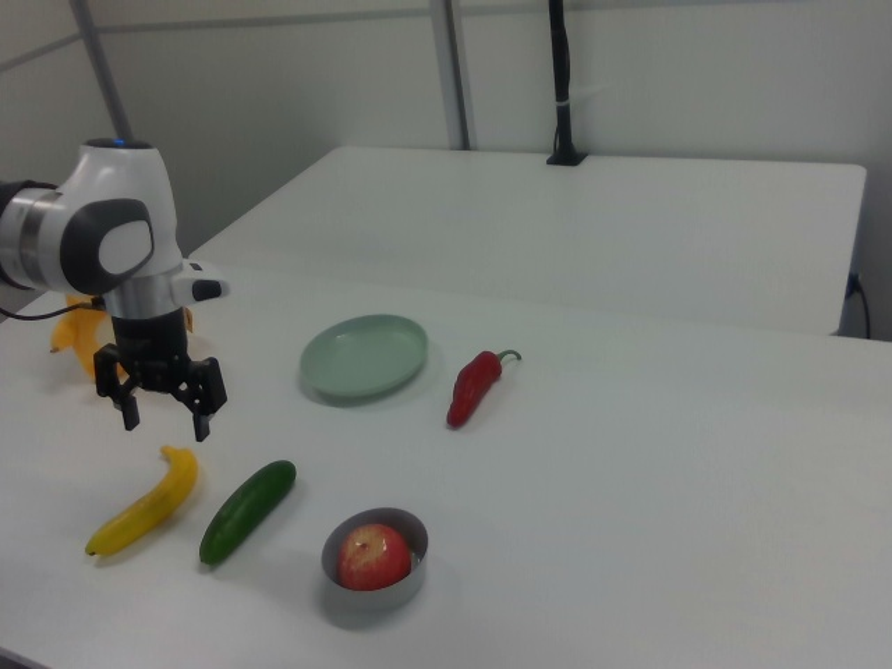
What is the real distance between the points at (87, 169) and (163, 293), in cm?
15.0
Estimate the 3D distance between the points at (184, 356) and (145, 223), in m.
0.183
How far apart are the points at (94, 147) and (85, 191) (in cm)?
6.0
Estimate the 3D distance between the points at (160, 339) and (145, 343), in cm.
1.6
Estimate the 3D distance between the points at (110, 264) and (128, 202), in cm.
6.8
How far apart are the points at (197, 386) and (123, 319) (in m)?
0.116
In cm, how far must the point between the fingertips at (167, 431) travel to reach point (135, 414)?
4.6
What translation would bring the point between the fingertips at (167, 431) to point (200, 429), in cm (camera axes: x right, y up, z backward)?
4.6, 0.5, 2.6
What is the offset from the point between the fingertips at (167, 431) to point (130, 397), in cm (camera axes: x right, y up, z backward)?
-4.2, 4.0, 0.6
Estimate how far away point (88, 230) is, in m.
0.768
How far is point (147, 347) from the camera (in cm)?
91.5
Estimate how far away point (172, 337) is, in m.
0.926
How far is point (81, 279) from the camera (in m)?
0.778
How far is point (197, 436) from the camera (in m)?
0.984
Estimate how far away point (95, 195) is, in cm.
79.0
